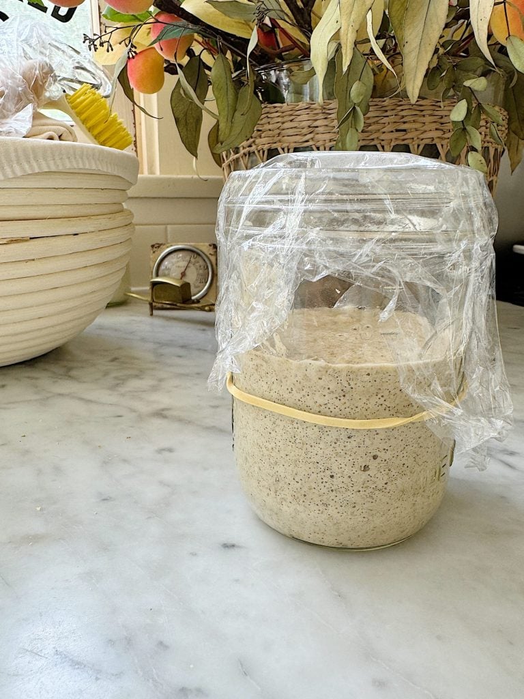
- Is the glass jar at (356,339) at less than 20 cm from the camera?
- No.
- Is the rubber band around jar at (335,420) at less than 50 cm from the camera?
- Yes.
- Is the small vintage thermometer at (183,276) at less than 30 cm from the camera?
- No.
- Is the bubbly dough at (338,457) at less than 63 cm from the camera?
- Yes.
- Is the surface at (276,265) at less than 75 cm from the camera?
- Yes.
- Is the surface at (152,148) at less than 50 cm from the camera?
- No.
